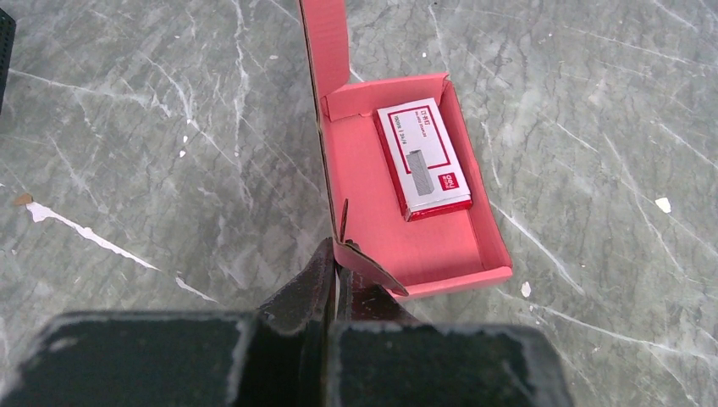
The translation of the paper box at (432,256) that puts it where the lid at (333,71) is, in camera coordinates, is 56 mm left, 101 mm up and 14 mm back.
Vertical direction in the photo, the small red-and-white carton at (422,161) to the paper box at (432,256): down.
